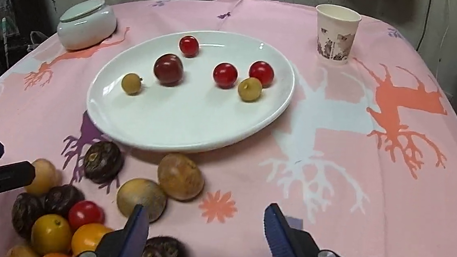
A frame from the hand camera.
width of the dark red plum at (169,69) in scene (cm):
3.9
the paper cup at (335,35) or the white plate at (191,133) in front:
white plate
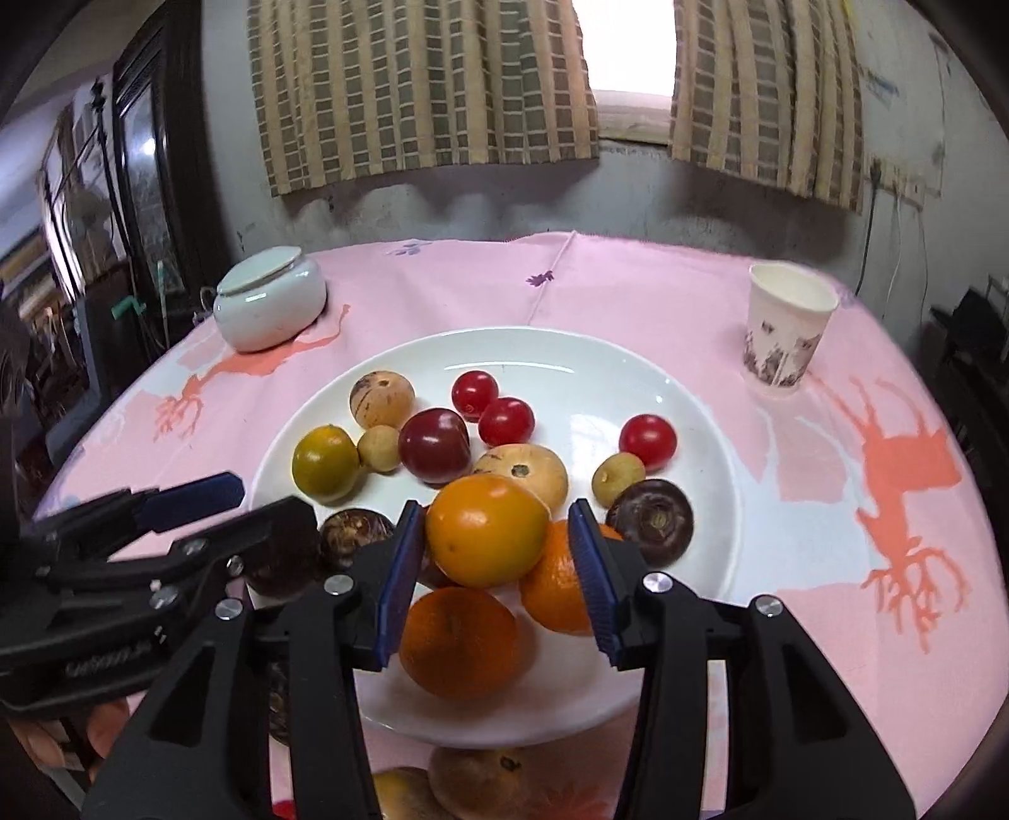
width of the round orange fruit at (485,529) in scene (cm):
3.8
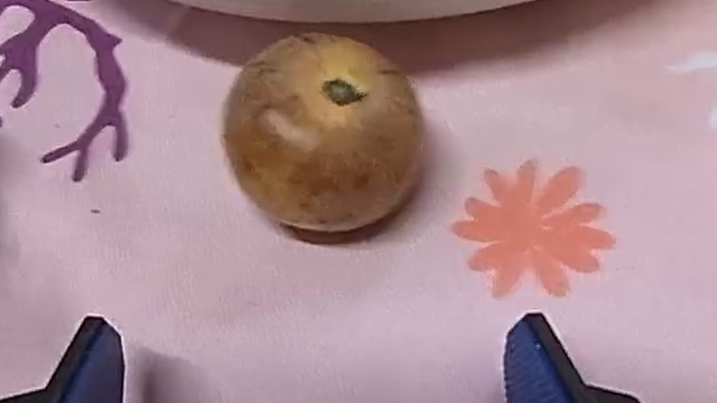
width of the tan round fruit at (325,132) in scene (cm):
4.0
